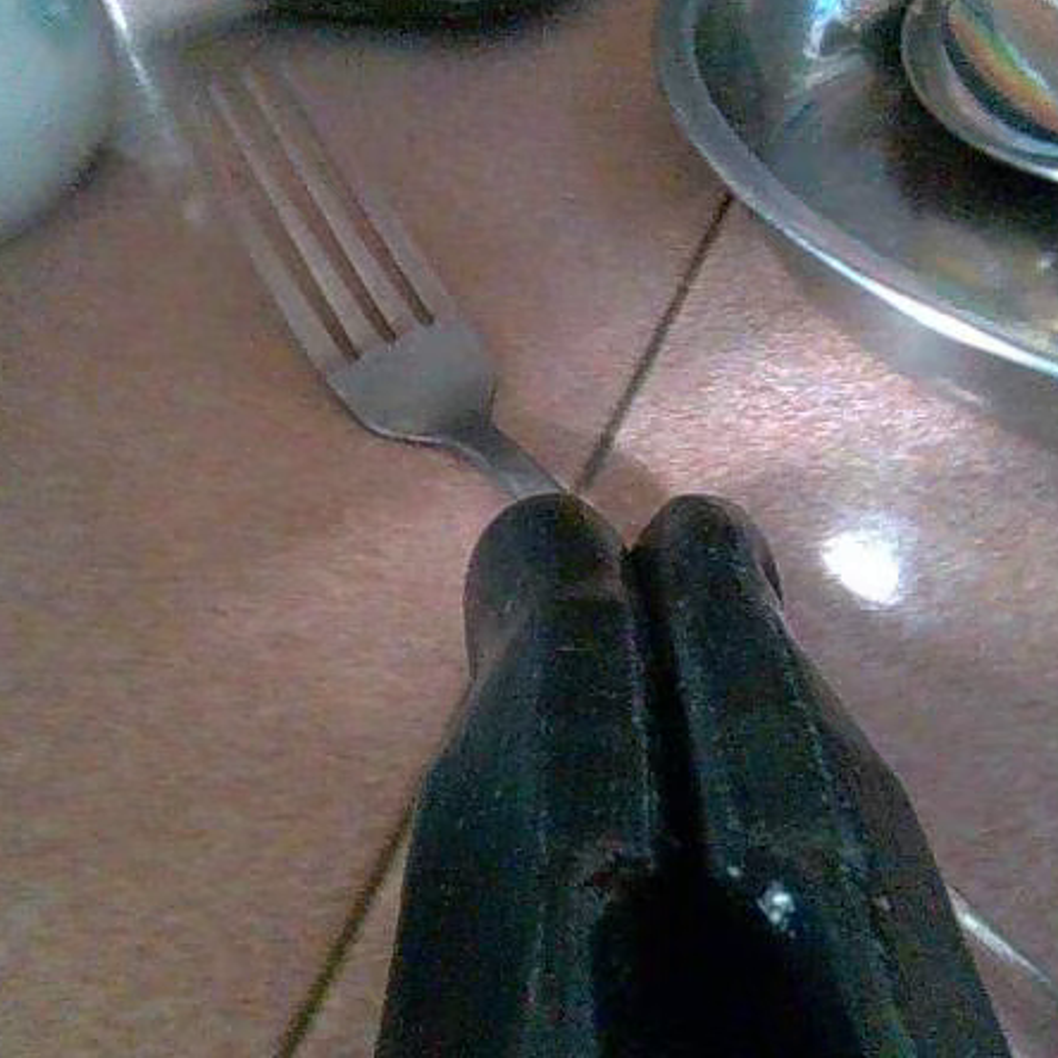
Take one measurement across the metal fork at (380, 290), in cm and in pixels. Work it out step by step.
True size ≈ 2.3 cm
Opposite edges: (302, 345), (423, 260)
Size in pixels = √((423 - 302)² + (345 - 260)²) = 148 px
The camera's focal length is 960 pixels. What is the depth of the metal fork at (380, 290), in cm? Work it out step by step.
Distance = focal length · true size / size in pixels = 960 · 2.3 / 148 = 14.9 cm
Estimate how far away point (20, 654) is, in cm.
11.1
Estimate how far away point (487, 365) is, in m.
0.134
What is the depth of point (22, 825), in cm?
9.9
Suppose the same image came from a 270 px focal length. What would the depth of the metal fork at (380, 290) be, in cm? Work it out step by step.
Distance = focal length · true size / size in pixels = 270 · 2.3 / 148 = 4.2 cm
